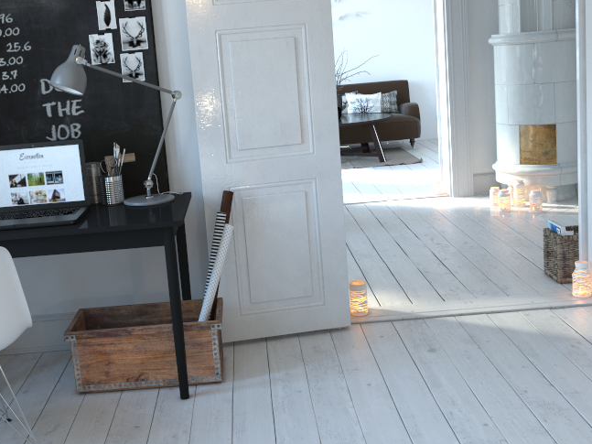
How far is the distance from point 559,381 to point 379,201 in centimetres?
387

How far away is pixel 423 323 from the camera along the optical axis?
4.06 metres

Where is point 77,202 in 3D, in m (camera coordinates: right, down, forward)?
(-0.96, -0.08, 3.49)

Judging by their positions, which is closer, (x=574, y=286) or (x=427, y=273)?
(x=574, y=286)

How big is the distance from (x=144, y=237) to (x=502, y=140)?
4221 millimetres

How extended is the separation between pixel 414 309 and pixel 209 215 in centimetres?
121

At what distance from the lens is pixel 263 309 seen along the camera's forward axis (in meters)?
3.91

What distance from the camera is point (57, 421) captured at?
126 inches

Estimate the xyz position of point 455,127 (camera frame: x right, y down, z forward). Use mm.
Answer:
(1341, -799, 6952)

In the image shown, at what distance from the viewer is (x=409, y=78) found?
10.9 metres

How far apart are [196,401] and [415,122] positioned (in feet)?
23.8

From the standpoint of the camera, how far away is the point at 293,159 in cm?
380

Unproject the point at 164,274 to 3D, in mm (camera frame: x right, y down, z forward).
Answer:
(-651, 258, 3982)

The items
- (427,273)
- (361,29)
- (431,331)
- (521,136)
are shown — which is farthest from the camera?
(361,29)

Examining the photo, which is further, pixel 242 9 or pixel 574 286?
pixel 574 286

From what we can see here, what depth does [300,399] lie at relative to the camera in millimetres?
3282

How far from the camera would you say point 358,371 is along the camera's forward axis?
353 cm

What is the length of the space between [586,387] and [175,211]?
1756 millimetres

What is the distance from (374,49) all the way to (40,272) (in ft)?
25.0

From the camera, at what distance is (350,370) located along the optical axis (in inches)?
140

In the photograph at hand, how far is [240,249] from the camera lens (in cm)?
383

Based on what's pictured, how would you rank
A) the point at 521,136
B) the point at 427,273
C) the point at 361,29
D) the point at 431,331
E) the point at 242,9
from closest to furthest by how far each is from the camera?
1. the point at 242,9
2. the point at 431,331
3. the point at 427,273
4. the point at 521,136
5. the point at 361,29

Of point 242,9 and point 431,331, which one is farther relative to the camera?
point 431,331
